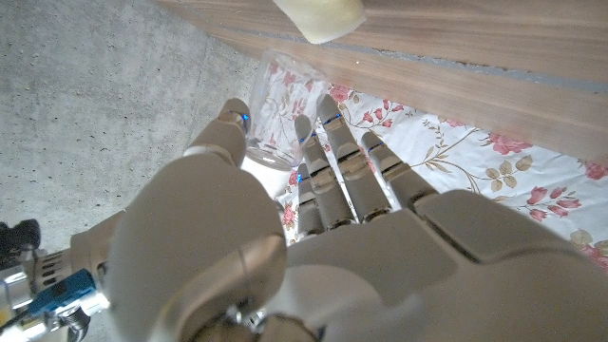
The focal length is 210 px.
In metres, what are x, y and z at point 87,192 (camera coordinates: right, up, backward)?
(-0.655, -0.045, -0.654)

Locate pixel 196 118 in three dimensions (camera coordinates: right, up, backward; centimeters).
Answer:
(-38.1, 19.7, -77.9)

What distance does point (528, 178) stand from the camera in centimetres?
36.2

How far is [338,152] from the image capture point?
12.9cm

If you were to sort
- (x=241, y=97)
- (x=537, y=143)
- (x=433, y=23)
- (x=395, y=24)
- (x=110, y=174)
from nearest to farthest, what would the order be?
(x=433, y=23), (x=395, y=24), (x=537, y=143), (x=110, y=174), (x=241, y=97)

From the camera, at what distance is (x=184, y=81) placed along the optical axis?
2.302ft

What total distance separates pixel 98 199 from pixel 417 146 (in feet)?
3.089

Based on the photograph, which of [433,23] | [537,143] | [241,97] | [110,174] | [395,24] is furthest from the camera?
[241,97]

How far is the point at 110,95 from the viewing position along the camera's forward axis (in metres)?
0.595

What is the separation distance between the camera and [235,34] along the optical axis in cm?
51.9

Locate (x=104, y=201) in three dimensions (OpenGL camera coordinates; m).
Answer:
(-0.642, -0.076, -0.694)

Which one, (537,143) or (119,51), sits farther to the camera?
(119,51)

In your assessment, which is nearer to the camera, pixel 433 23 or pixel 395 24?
pixel 433 23

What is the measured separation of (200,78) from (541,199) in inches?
35.61

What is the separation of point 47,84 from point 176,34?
326 millimetres

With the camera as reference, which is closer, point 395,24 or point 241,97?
point 395,24

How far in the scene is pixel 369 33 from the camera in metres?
0.220

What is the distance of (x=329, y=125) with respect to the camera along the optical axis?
0.138 m

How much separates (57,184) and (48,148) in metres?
0.102

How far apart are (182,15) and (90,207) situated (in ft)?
2.010

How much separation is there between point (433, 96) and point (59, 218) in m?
1.007

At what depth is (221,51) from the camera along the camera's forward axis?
740mm

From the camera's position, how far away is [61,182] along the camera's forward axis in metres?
0.603
